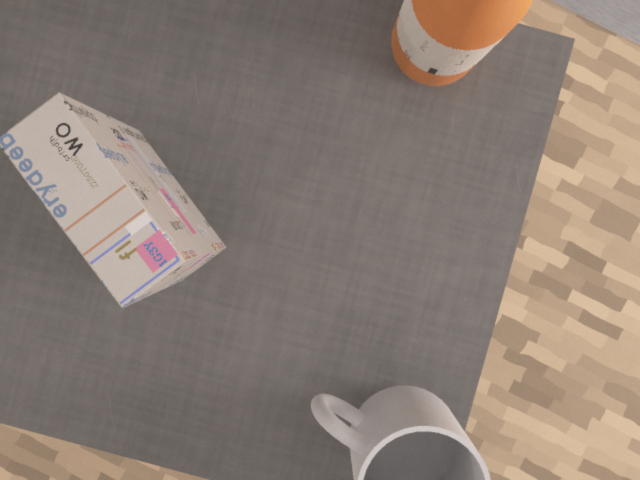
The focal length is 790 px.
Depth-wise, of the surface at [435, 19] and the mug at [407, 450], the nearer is the surface at [435, 19].
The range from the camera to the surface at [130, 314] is 54.0 cm.
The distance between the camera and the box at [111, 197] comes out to 37.1 cm.
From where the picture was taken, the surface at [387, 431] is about 44.6 cm away.
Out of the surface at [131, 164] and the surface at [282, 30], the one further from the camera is the surface at [282, 30].
